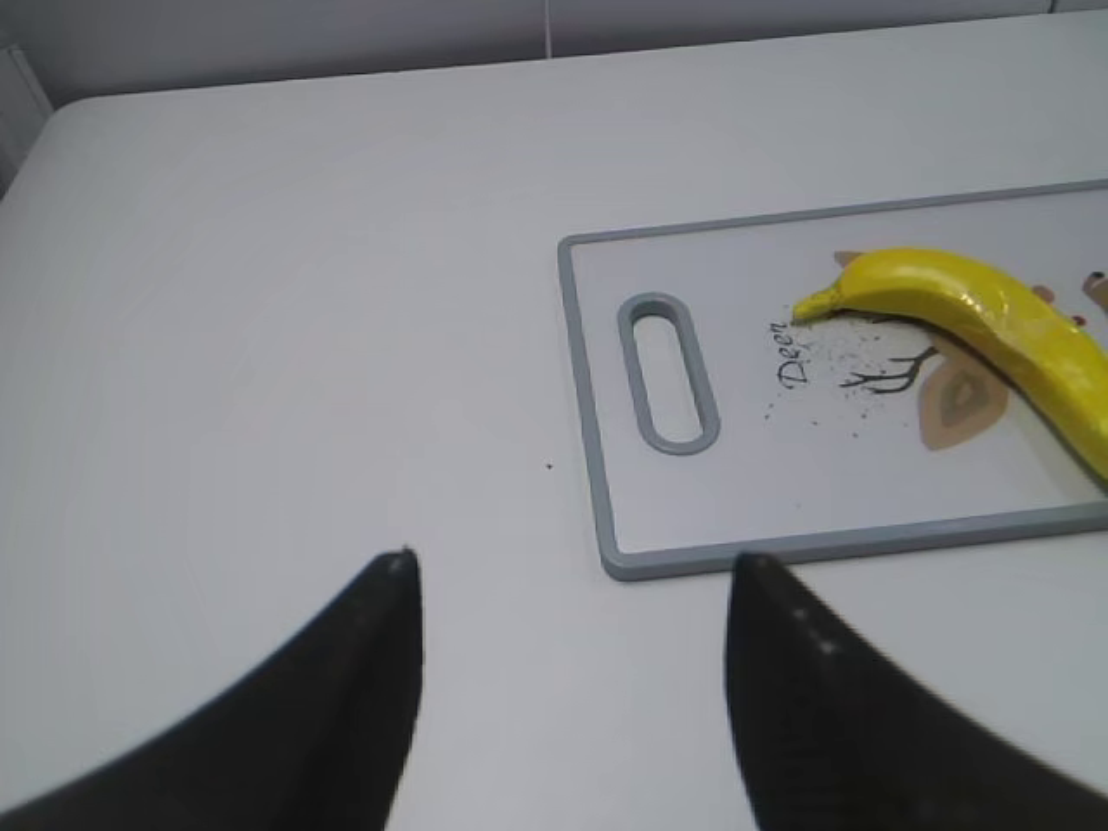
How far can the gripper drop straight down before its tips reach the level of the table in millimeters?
227 mm
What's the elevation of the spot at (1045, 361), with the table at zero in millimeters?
30 mm
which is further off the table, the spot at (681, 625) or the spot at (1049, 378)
the spot at (1049, 378)
